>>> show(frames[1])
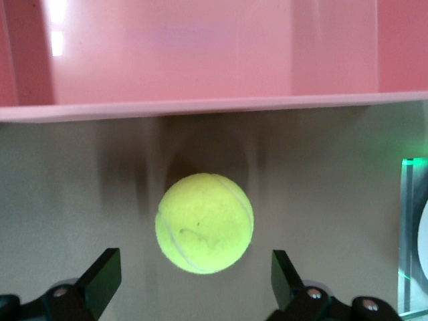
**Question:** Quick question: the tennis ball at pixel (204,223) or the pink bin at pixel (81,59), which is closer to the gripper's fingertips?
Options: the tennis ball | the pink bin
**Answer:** the tennis ball

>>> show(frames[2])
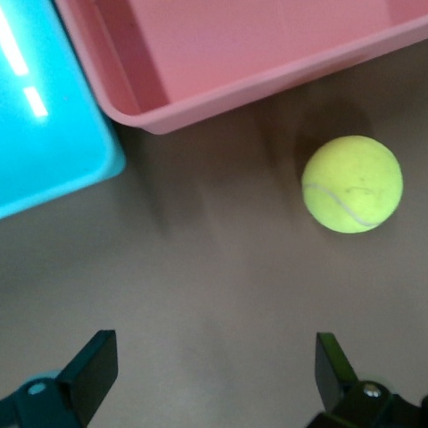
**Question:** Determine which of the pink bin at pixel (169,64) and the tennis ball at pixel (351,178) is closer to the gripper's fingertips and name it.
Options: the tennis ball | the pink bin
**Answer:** the tennis ball

